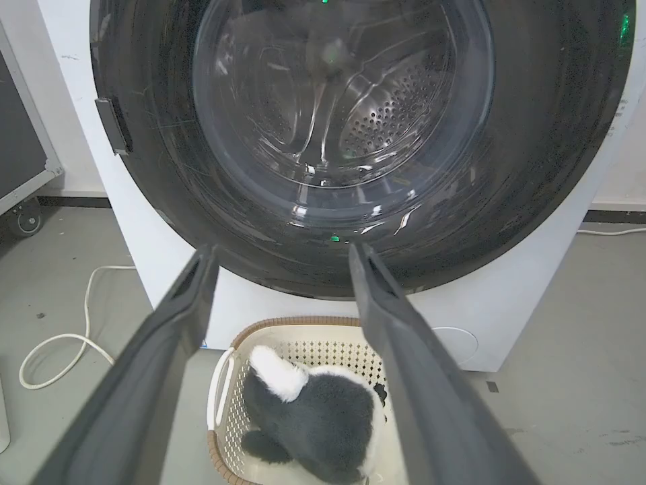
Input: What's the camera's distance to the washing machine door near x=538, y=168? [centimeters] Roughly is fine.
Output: It's roughly 32 centimeters from the lens.
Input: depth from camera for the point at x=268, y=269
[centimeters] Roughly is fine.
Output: 42 centimeters from the camera.
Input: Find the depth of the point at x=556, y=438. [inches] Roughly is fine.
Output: About 21 inches.
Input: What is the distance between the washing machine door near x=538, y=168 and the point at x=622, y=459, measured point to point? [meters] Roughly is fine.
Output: About 0.51 meters, straight-line.
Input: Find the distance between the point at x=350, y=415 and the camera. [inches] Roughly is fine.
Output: That's 17 inches.
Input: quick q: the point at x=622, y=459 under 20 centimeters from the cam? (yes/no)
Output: No
